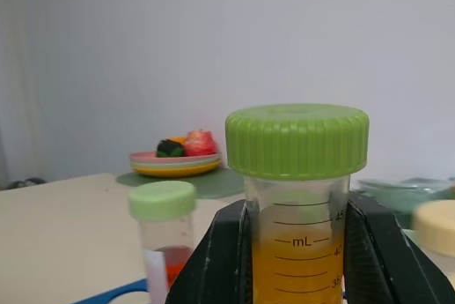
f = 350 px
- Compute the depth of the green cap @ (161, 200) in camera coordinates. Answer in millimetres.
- 171 mm
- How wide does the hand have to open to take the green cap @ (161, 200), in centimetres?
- 3.3 cm
